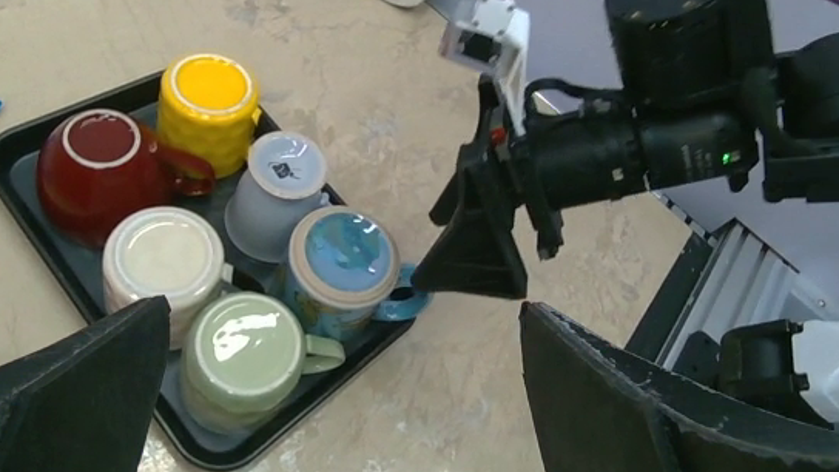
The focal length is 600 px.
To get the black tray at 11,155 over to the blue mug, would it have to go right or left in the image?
right
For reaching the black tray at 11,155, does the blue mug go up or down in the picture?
up
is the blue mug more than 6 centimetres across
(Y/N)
Y
